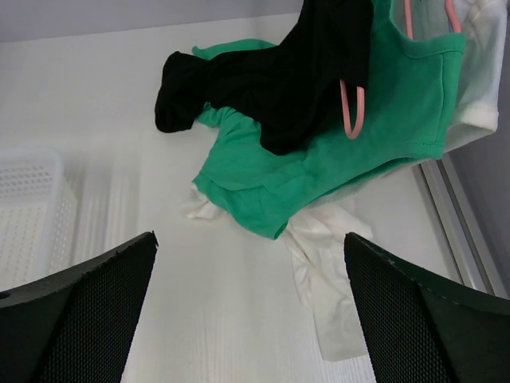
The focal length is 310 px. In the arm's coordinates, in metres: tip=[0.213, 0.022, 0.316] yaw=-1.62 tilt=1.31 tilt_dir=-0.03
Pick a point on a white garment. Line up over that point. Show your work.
White garment: pixel (327, 272)
Spot straight below the gripper: (266, 304)
Gap right in the image ≈ 0.081 m
Gap up in the image ≈ 0.037 m
Image right, in the arm's axes = (cos(yaw), sin(yaw)) = (cos(-1.62), sin(-1.62)) = (-0.049, -0.999)
Image up, in the arm's axes = (-sin(yaw), cos(yaw)) = (0.999, -0.049)
Move = gap right · image right + gap up · image up = 0.081 · (-0.049, -0.999) + 0.037 · (0.999, -0.049) = (0.033, -0.083) m
Goal = tip + move = (0.213, 0.022) + (0.033, -0.083) = (0.246, -0.061) m
Length of the move = √(0.033² + (-0.083)²) = 0.089 m
Lined up to begin with (within 0.02 m)? 0.089 ≥ 0.02, so no
